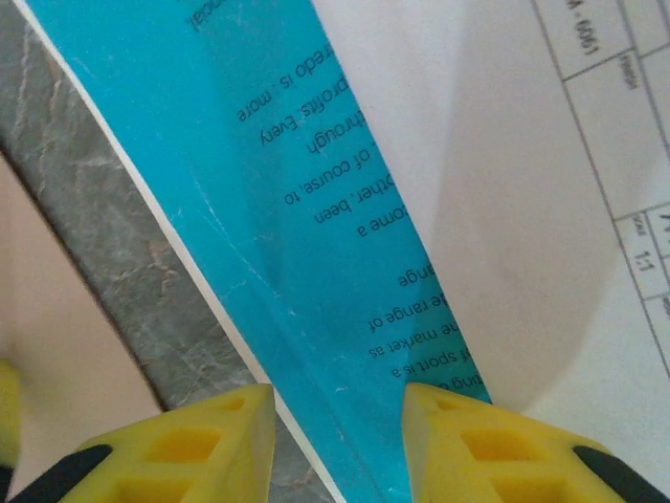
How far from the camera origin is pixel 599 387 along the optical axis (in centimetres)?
7.5

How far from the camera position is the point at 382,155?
0.072 metres

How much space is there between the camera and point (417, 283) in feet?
0.254

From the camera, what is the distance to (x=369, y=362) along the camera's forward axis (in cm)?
8.8

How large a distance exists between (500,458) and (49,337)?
137 mm

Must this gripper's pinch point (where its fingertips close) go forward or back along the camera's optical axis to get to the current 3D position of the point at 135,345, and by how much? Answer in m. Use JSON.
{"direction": "forward", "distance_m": 0.025}

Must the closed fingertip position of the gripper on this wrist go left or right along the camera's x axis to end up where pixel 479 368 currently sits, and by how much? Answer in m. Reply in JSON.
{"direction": "right", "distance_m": 0.027}

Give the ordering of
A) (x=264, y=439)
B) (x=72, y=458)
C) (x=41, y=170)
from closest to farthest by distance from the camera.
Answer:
(x=72, y=458) → (x=264, y=439) → (x=41, y=170)

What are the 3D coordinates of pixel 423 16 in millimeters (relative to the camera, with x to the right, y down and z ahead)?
(13, -37, 65)

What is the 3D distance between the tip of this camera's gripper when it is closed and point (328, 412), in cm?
0.7

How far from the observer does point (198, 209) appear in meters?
0.090

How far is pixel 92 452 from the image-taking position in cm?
6.2

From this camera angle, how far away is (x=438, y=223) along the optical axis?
0.073 meters

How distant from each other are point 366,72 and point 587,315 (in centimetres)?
5.7

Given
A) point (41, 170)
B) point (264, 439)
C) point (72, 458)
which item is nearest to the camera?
point (72, 458)

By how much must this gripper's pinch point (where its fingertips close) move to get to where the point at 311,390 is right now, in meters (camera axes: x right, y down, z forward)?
(-0.007, -0.001, 0.004)

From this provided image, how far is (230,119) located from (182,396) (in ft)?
0.272

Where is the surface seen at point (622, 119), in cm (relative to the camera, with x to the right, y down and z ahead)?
(4.2, -1.9, 6.1)

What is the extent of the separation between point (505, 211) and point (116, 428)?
0.139 m

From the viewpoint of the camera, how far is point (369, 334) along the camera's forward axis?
0.086 m

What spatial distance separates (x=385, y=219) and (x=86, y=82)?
0.074 meters

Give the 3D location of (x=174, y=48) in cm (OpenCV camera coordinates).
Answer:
(-3.2, -3.9, 7.9)

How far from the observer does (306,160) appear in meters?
0.077

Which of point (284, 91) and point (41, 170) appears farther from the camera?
point (41, 170)

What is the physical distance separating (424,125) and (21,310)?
140mm

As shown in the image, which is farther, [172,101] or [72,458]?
[172,101]
